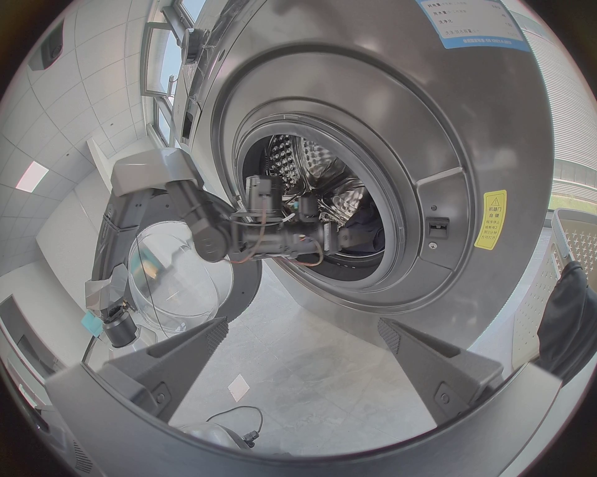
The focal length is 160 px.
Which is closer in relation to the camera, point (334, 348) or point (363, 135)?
point (363, 135)

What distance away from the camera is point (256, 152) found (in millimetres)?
250

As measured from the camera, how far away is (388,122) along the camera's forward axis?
9.5 centimetres

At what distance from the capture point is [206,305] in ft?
1.365

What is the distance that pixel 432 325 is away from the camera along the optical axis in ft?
0.622

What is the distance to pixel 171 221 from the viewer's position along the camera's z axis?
31.9cm

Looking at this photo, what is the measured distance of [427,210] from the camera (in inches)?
4.69

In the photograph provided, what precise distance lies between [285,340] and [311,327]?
0.121 m

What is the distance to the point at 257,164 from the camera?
0.290 meters

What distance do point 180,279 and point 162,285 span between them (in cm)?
6.3

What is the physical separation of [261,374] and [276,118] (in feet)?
2.431

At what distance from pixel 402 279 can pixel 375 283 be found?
0.157ft

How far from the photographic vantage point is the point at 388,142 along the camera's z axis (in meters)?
0.107

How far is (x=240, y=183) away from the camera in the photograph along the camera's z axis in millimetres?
301

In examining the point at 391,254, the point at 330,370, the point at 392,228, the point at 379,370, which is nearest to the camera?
the point at 392,228

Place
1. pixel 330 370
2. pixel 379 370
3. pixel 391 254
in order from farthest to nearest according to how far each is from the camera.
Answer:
pixel 330 370, pixel 379 370, pixel 391 254

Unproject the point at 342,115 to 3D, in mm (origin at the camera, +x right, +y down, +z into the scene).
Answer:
(37, -106, 115)

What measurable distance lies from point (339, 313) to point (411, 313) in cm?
23.6

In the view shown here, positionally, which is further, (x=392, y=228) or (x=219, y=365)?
(x=219, y=365)

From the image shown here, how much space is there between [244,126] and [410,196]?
22.6 centimetres

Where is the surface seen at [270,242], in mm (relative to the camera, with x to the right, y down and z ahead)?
(-41, 5, 232)

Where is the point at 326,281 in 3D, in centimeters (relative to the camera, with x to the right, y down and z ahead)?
(6.1, 9.4, 34.7)

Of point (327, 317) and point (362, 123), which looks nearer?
point (362, 123)
